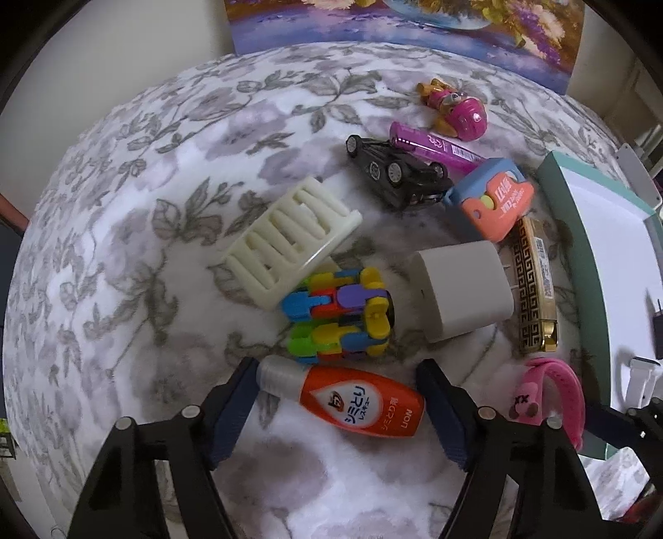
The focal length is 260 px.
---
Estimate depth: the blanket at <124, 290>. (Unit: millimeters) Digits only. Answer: 135
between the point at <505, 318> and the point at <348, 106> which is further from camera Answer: point at <348, 106>
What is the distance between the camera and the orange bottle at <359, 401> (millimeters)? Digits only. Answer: 94
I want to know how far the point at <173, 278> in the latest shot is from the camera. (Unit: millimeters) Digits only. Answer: 136
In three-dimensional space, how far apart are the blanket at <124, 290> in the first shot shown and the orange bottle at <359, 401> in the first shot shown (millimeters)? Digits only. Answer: 171
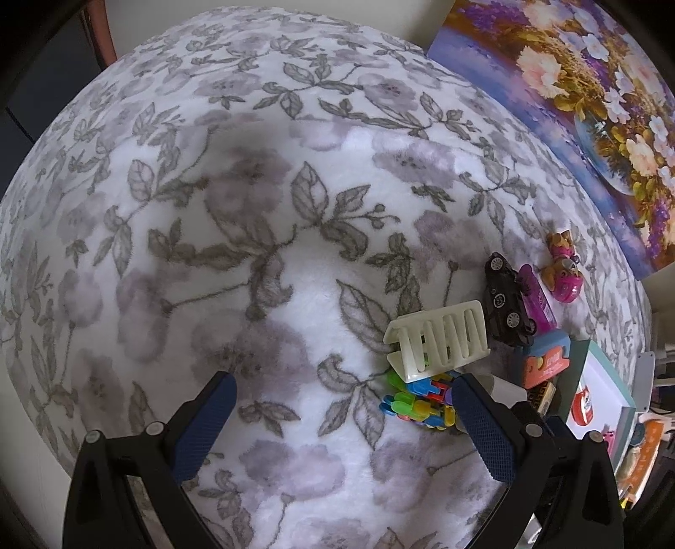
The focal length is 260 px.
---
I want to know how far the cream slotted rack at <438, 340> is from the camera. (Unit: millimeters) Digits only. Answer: 116
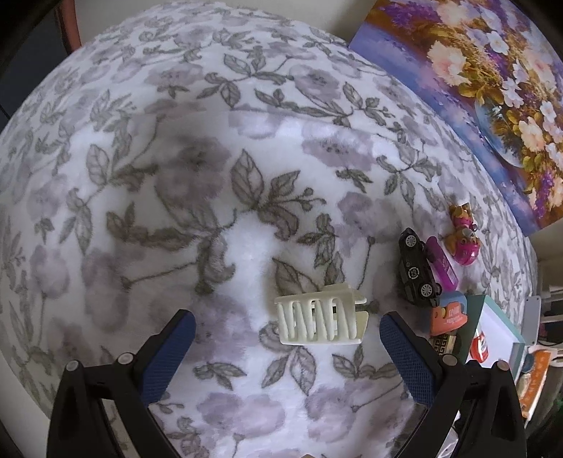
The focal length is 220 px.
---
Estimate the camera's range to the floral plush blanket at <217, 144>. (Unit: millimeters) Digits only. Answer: 169
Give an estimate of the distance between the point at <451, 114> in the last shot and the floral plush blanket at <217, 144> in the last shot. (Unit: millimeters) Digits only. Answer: 382
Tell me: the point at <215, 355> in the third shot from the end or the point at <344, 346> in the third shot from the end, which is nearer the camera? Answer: point at <344, 346> in the third shot from the end
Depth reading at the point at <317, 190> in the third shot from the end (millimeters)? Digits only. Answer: 93
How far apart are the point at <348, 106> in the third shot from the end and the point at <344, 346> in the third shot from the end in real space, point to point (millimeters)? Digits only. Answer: 191
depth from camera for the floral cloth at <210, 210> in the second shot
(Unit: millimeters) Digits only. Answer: 151
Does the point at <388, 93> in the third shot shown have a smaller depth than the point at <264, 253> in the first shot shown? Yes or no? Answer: no
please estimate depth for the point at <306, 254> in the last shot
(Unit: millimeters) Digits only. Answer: 162
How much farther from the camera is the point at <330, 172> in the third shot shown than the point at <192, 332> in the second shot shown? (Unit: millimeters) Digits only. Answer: 49
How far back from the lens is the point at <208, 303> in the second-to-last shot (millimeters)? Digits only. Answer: 141
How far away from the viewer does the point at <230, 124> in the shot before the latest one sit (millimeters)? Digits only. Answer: 163
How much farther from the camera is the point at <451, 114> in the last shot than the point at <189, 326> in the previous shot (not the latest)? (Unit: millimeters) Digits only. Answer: 126
